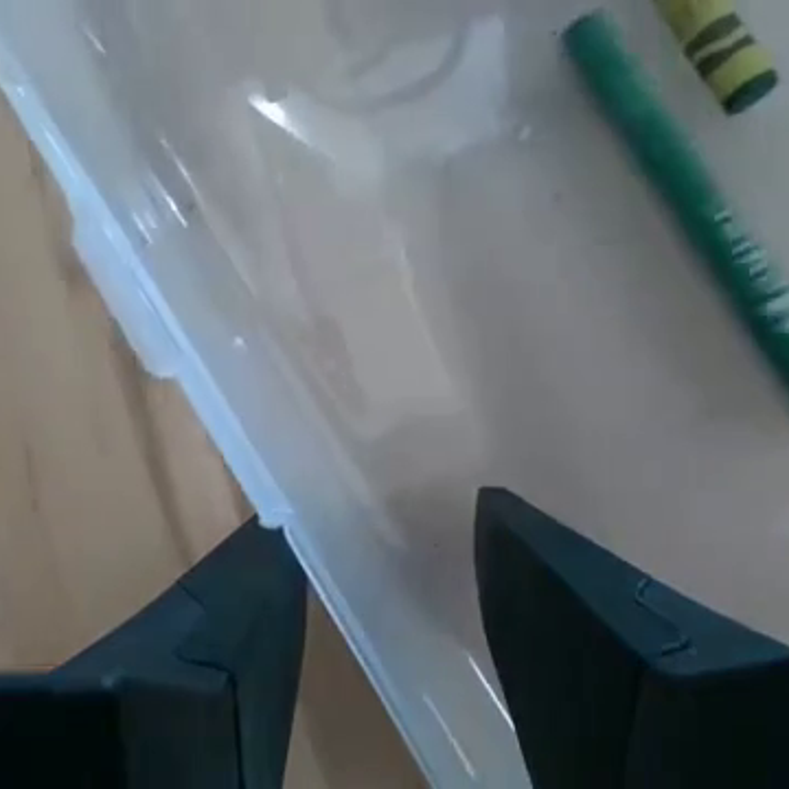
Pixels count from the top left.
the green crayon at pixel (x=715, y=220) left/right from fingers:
5cm right
